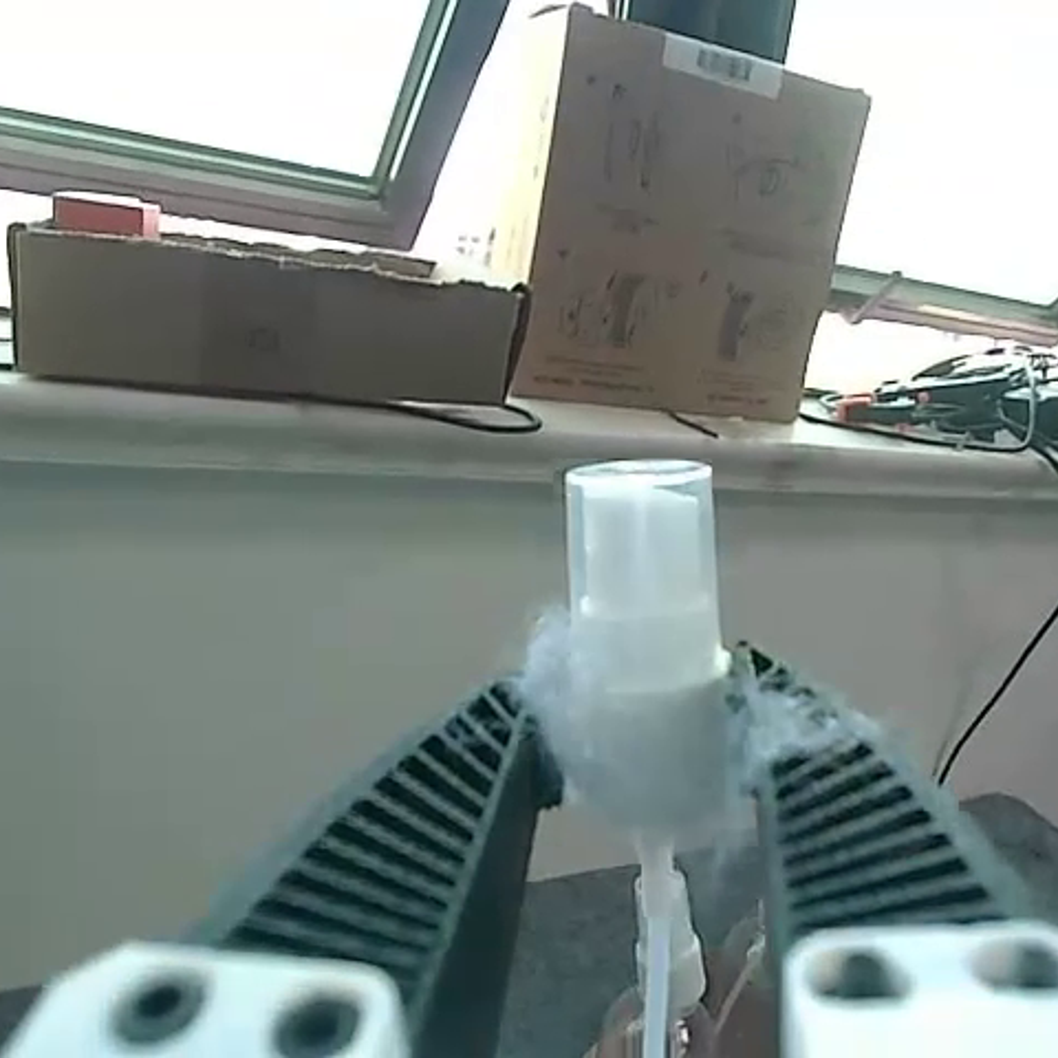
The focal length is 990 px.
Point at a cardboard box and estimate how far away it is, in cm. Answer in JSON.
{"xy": [173, 309], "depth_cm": 37.8}
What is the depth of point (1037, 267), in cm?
111.8
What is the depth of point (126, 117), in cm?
70.5
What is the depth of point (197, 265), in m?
0.375
